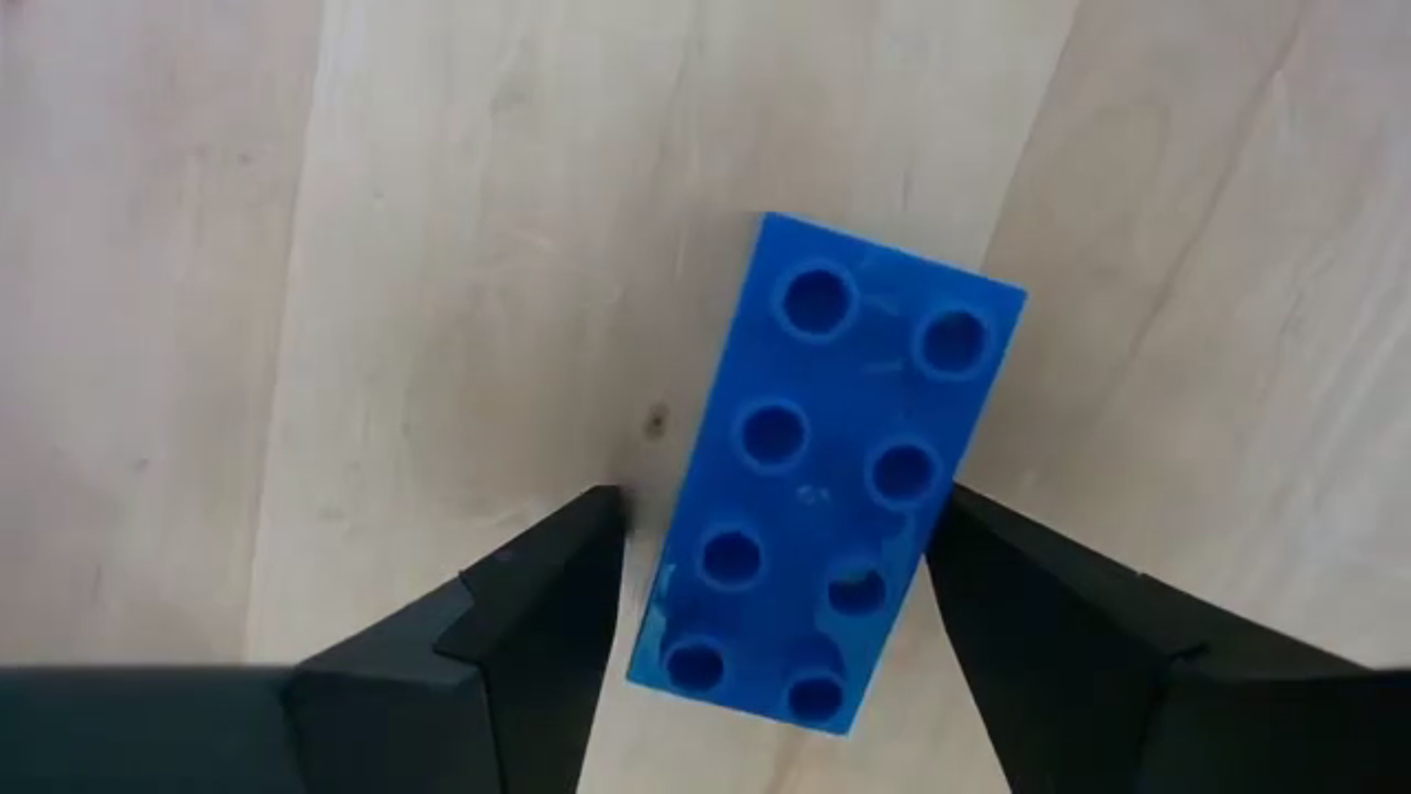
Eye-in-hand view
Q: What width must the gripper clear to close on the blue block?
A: roughly 3.0 centimeters
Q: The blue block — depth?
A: roughly 8.0 centimeters
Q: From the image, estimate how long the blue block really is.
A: roughly 6.0 centimeters
